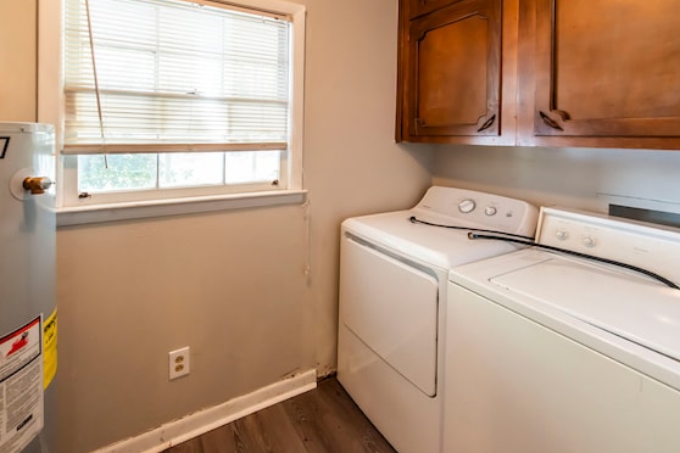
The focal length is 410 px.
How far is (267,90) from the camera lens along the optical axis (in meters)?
1.79

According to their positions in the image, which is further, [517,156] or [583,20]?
[517,156]

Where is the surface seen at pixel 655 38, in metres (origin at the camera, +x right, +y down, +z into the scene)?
(0.90, -0.54, 1.23)

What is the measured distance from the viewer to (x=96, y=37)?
4.54ft

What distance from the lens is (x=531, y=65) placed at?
1.54 m

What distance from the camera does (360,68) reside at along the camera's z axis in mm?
2035

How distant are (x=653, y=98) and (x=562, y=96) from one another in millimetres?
271

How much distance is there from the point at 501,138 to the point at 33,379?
5.69 feet

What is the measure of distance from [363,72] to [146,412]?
182cm

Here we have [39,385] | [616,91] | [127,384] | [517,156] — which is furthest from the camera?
[517,156]

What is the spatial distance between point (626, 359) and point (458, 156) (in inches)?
59.0

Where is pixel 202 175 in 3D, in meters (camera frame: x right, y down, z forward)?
(-0.58, -0.21, 1.71)

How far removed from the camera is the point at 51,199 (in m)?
1.08

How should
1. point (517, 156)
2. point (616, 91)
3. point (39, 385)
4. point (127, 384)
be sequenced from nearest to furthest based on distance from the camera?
1. point (39, 385)
2. point (616, 91)
3. point (127, 384)
4. point (517, 156)

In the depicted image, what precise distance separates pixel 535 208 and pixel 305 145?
1057 millimetres

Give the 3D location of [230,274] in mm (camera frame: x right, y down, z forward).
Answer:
(-481, 212, 1782)

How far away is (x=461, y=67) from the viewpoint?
1827mm

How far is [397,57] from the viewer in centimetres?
215

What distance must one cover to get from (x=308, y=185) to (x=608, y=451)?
1438mm

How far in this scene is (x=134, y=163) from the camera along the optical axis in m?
1.55

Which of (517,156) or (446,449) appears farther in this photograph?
(517,156)

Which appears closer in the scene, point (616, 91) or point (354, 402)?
point (616, 91)

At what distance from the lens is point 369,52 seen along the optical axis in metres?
2.06
